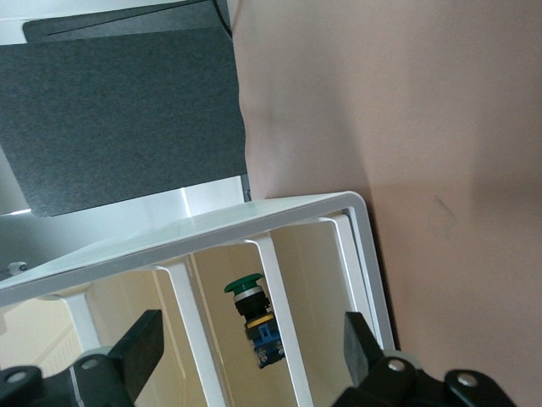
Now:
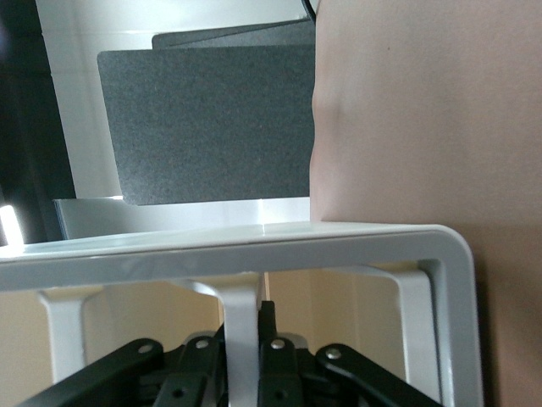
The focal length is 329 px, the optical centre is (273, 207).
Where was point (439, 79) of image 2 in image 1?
[337, 113]
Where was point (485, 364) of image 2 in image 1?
[377, 251]
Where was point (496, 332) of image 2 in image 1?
[379, 235]
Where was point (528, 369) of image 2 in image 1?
[391, 245]
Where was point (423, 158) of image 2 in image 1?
[335, 154]
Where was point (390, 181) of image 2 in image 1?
[317, 167]
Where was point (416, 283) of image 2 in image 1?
[343, 220]
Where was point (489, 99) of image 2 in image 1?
[360, 128]
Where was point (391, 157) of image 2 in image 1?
[315, 152]
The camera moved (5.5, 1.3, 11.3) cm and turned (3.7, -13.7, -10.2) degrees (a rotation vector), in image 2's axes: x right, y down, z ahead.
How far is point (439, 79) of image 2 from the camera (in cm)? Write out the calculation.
Match in image 1: (337, 113)
Lens distortion: small
With the camera's turn undone = (337, 113) rotated by (-3.7, 13.7, 10.2) degrees = (438, 150)
Parallax in y = 150 - 79 = 71 px
Pixels from centre = 150 - 207 = -57 px
Depth = (focal length * move down - pixels from centre * move ahead) / parallax = (329 * 1.3 - (-57) * 11.3) / 71 = (427.7 - (-644.1)) / 71 = 1071.8 / 71 = 15.1 cm
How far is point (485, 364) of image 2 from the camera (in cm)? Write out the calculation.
Match in image 1: (377, 251)
Lens distortion: small
With the camera's turn undone = (377, 251) rotated by (-3.7, 13.7, 10.2) degrees = (461, 307)
Parallax in y = 307 - 364 = -57 px
Pixels from centre = 307 - 207 = 100 px
Depth = (focal length * move down - pixels from centre * move ahead) / parallax = (329 * 1.3 - 100 * 11.3) / (-57) = (427.7 - 1130) / (-57) = -702.3 / (-57) = 12.3 cm
